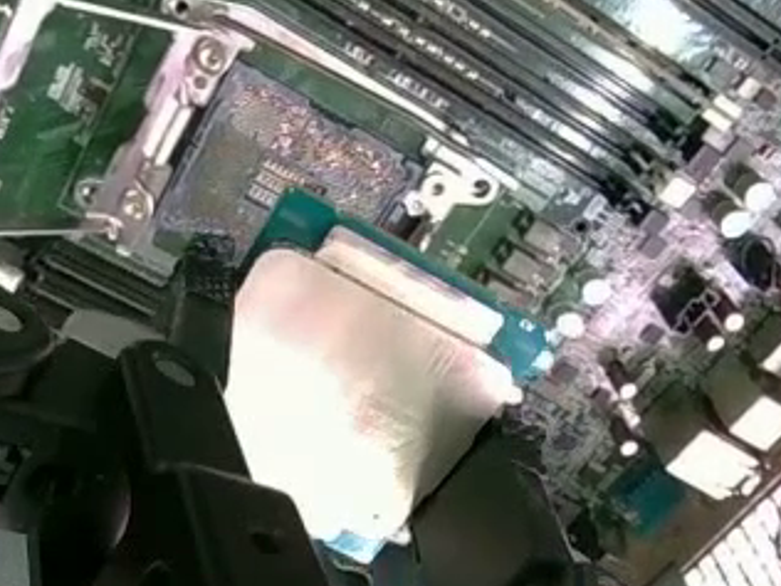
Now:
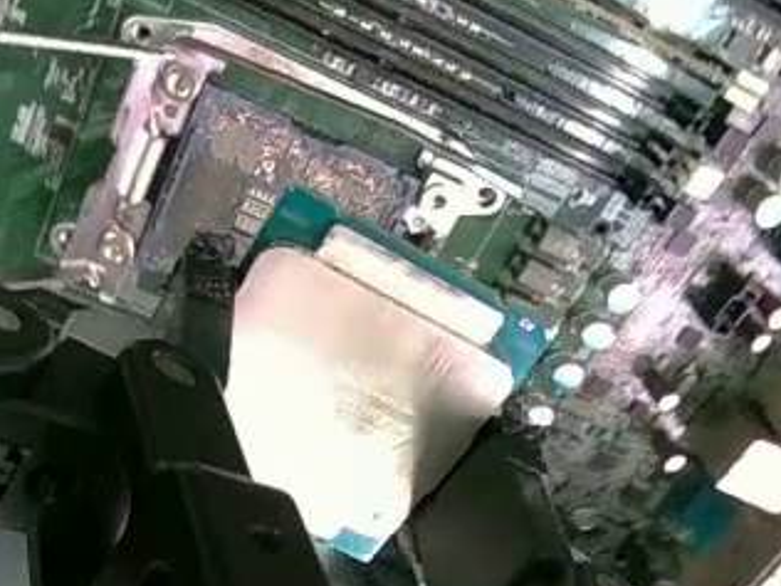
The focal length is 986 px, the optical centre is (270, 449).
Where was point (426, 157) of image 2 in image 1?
[430, 145]
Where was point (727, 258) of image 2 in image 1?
[692, 263]
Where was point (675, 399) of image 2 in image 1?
[634, 389]
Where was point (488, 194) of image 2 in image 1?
[482, 185]
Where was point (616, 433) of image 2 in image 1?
[578, 417]
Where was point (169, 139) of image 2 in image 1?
[196, 108]
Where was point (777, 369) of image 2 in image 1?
[728, 369]
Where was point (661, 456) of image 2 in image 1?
[617, 441]
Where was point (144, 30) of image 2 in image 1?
[182, 5]
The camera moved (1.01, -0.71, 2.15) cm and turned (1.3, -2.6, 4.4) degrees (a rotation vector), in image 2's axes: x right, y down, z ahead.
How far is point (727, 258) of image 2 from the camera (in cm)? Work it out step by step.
Match in image 1: (692, 263)
Lens distortion: small
Corrected for the turn = (692, 263) rotated by (-1.3, 2.6, -4.4) degrees = (729, 248)
Parallax in y = 248 - 258 = -10 px
Pixels from centre = 248 - 449 = -201 px
Depth = (focal length · move down - pixels from centre · move ahead) / parallax = (986 · (-0.71) - (-201) · 2.15) / (-10) = (-700.06 - (-432.15)) / (-10) = -267.91 / (-10) = 26.8 cm
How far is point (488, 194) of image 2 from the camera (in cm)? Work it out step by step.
Match in image 1: (482, 185)
Lens distortion: small
Corrected for the turn = (482, 185) rotated by (-1.3, 2.6, -4.4) degrees = (508, 189)
Parallax in x = 508 - 488 = 20 px
Pixels from centre = 508 - 270 = 238 px
Depth = (focal length · move right - pixels from centre · move ahead) / parallax = (986 · 1.01 - 238 · 2.15) / 20 = (995.86 - 511.7) / 20 = 484.16 / 20 = 24.2 cm
